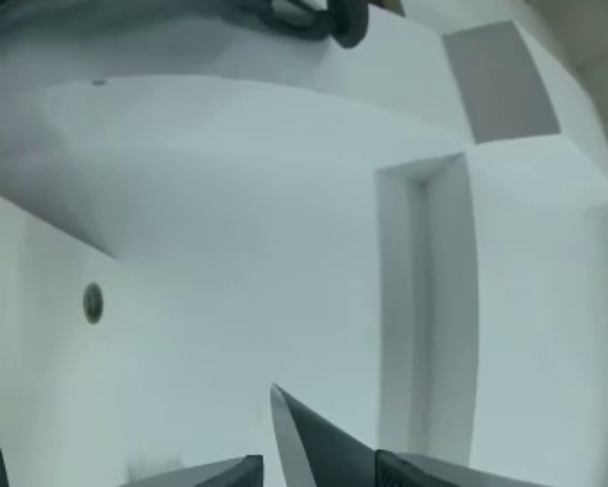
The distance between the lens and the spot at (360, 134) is 22 in.
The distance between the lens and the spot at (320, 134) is 22 in.
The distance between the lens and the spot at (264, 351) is 20 in.
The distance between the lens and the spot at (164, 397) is 17 in.
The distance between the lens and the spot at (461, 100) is 24 in.
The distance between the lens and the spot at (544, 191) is 21 in.
